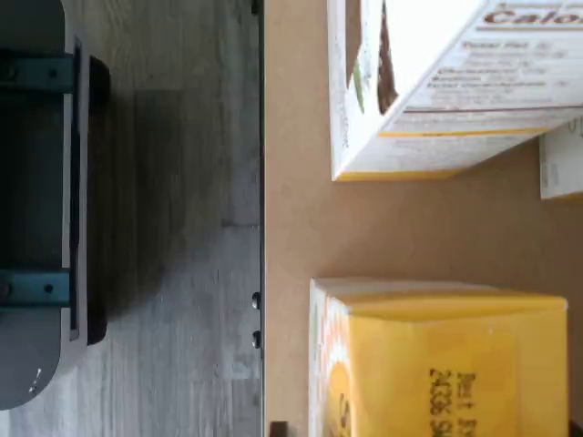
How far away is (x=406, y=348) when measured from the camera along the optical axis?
4.14 inches

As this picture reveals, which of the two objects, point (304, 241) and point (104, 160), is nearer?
point (304, 241)

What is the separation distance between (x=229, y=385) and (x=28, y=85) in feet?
1.867

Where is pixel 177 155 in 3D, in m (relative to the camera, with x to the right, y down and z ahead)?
(-0.213, -0.128, 0.959)

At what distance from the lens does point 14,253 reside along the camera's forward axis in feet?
2.026

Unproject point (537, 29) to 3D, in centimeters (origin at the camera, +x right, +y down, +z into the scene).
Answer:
(3.5, -2.9, 8.1)

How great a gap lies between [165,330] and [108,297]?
0.110m

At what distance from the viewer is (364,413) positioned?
0.348 feet

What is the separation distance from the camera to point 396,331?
0.105 m

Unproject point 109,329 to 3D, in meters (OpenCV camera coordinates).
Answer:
(-0.320, 0.170, 0.933)

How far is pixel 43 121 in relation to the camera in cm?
62.8

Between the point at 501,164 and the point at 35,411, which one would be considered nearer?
the point at 501,164

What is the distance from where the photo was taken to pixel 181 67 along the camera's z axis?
97.0cm

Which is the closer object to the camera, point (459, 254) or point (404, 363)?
point (404, 363)

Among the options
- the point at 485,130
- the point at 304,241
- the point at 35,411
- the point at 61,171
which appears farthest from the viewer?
the point at 35,411

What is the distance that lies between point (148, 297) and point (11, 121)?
40.0 cm

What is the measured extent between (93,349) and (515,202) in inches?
33.15

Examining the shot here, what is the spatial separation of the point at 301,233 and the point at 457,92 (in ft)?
0.445

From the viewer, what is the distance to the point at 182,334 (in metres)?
0.940

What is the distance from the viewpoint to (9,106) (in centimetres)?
62.6

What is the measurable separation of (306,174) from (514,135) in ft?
0.340

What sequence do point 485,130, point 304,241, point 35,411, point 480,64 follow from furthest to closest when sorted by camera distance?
point 35,411
point 304,241
point 485,130
point 480,64

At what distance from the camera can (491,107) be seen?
0.407ft
